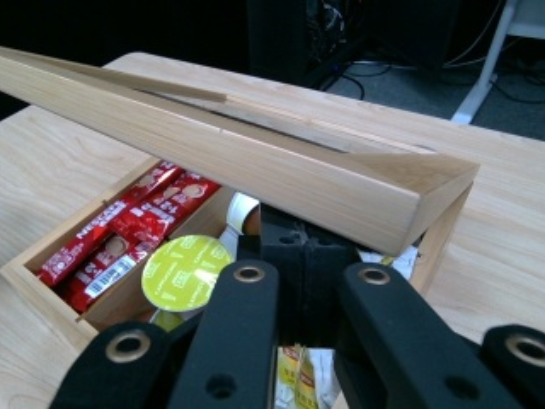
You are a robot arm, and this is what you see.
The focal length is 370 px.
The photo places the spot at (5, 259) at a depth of 339 millimetres.
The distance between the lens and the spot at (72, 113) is 144 millimetres.
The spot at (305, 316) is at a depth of 83 millimetres.
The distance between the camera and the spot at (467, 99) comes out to 1555 millimetres.
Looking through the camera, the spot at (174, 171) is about 287 millimetres away.
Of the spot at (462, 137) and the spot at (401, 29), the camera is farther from the spot at (401, 29).
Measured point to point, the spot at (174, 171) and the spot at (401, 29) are 1689 millimetres apart.
